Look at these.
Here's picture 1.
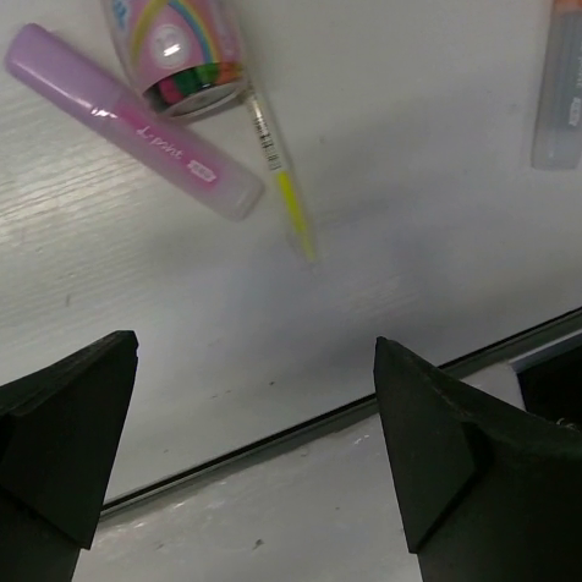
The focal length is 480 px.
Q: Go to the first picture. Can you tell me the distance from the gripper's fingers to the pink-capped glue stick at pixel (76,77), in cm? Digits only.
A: 13.8
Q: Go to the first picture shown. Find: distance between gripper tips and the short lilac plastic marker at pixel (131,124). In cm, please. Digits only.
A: 11.8
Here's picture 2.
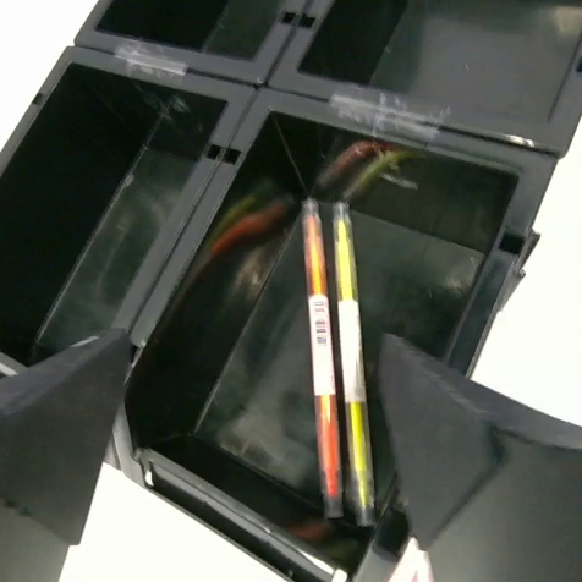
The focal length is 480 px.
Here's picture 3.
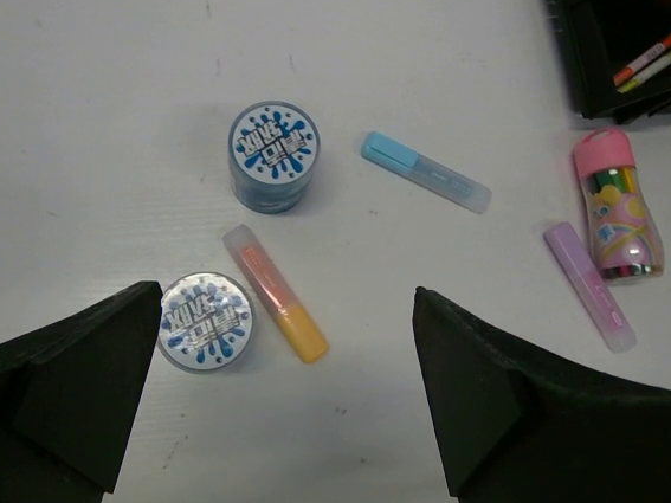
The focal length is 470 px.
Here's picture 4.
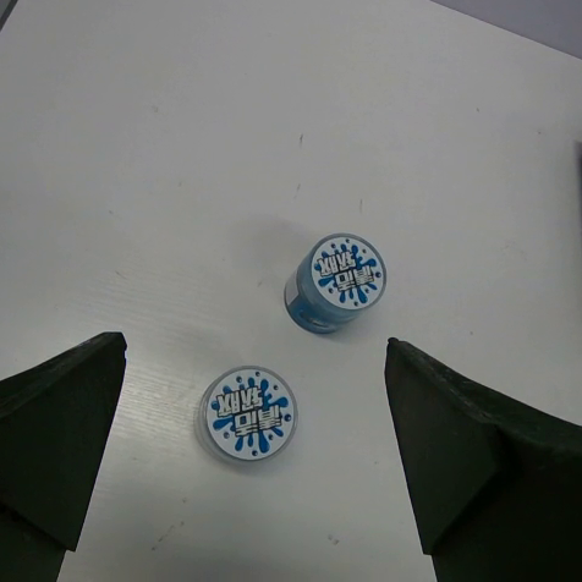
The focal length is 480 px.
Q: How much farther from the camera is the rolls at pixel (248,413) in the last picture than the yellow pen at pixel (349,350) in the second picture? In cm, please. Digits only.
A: 8.2
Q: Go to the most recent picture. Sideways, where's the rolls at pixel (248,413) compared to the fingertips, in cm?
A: 0.9 left
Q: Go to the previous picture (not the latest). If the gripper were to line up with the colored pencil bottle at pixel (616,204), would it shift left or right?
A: right
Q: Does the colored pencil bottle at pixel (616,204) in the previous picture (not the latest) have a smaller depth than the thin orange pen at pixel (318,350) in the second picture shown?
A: no
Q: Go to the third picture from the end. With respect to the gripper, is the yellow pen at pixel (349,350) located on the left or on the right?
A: right
